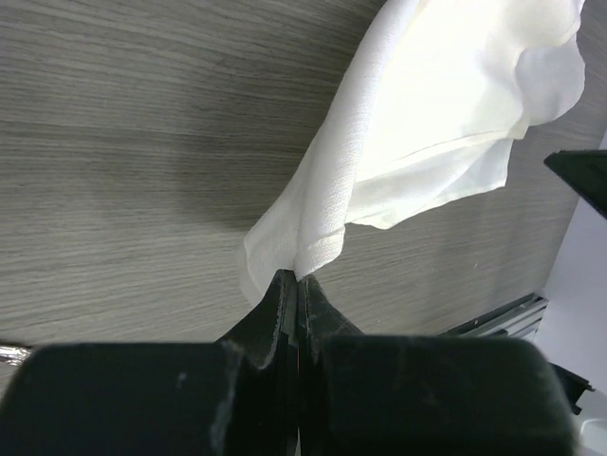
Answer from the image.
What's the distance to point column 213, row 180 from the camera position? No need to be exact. 22 centimeters.
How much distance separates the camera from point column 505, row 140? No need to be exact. 41 centimeters.
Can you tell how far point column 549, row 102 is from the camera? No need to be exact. 42 centimeters.
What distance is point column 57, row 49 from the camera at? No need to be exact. 16 centimeters.
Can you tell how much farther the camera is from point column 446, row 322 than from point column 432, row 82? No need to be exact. 20 centimeters.
